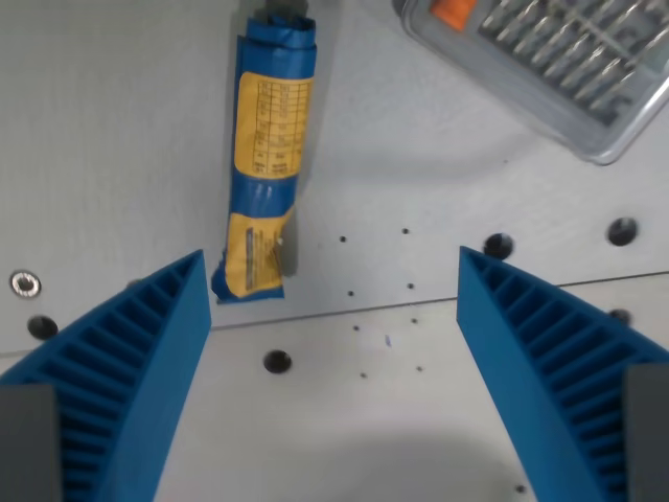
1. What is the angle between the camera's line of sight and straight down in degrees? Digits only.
27
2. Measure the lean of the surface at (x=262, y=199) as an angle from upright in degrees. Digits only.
87
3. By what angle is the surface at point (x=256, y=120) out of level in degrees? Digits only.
27
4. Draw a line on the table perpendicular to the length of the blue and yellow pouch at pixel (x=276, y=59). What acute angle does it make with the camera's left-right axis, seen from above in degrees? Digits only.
11
